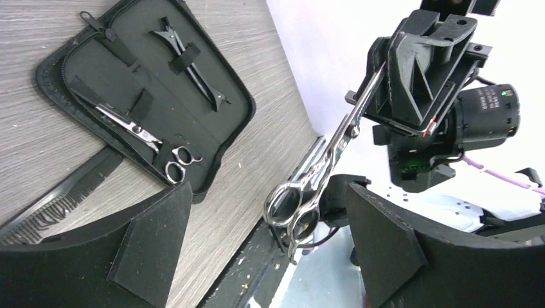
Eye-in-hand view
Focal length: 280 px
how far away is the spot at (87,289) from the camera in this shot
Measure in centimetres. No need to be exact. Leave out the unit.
7

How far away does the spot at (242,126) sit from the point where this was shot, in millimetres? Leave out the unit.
415

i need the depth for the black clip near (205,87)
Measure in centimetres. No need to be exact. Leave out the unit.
36

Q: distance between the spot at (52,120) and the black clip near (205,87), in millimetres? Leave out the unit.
173

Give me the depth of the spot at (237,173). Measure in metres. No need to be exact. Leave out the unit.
0.45

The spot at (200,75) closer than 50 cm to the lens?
yes

